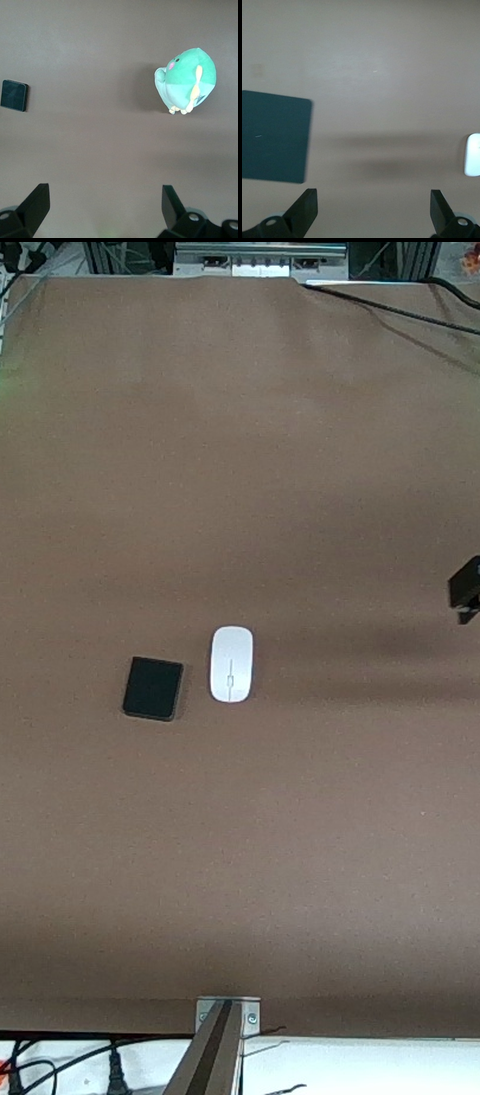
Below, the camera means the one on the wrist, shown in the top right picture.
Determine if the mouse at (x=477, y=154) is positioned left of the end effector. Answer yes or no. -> no
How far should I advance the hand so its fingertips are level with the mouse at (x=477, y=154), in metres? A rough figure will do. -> roughly 0.32 m
